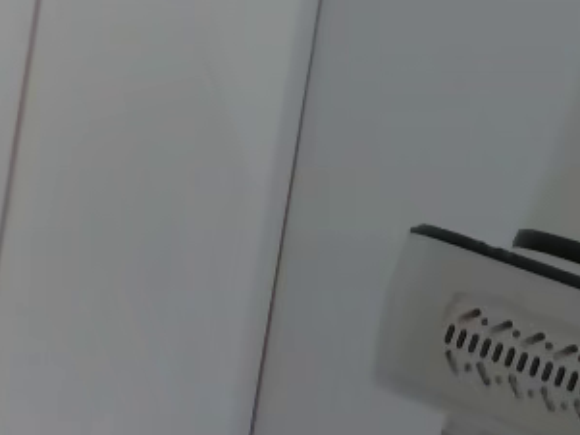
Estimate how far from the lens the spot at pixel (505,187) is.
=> about 0.980 m
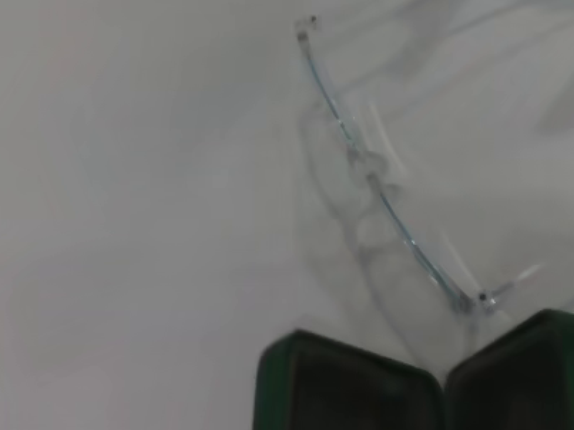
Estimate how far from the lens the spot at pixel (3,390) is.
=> about 0.354 m
